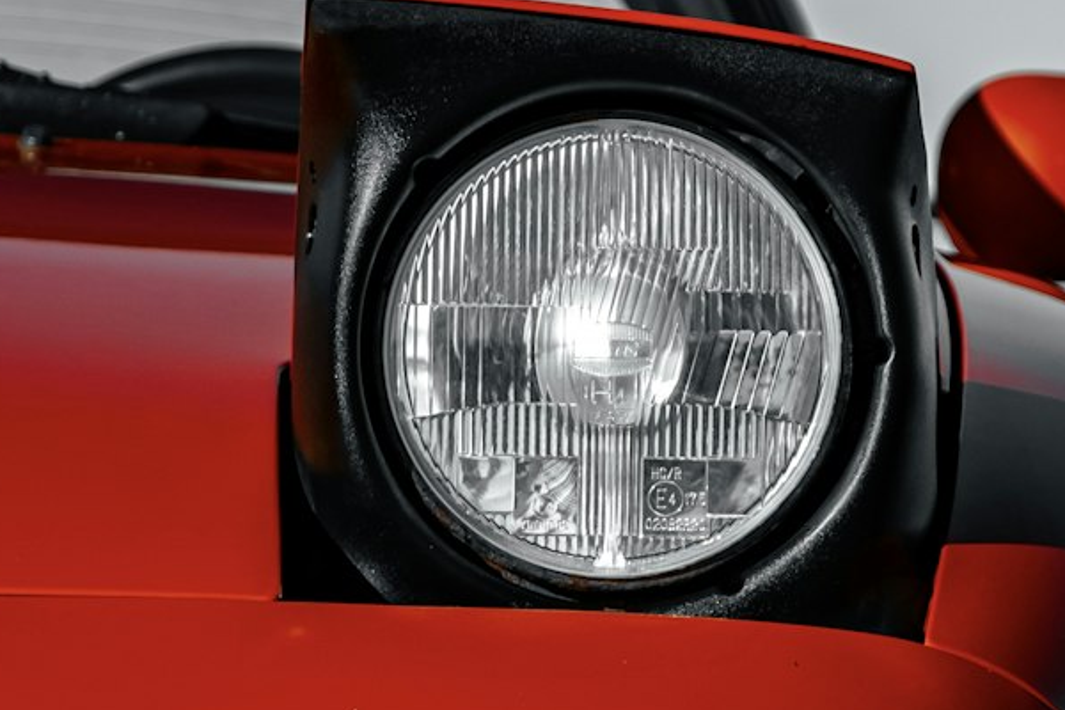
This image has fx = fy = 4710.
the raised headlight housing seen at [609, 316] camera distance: 1.73 metres.
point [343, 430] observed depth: 1.72 metres.
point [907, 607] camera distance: 1.75 metres.
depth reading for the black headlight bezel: 1.74 metres.
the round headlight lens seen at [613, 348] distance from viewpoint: 1.73 metres.
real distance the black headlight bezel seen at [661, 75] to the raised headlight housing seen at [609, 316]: 0.09 metres.
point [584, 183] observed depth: 1.74 metres.
